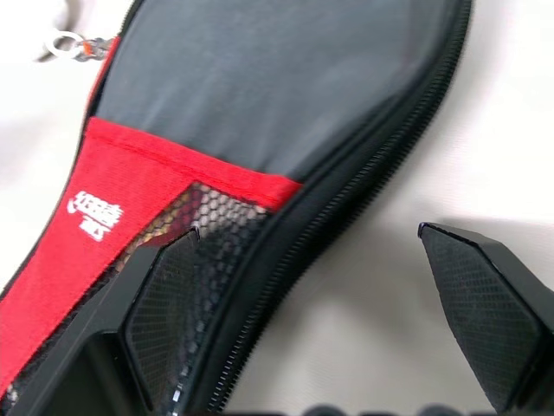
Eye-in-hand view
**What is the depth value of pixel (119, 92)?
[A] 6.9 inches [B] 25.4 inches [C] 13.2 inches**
[A]

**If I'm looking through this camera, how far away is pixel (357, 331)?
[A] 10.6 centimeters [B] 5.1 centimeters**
[A]

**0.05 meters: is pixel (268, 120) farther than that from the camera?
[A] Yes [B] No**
[A]

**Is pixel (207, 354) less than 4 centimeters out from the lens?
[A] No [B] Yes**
[A]

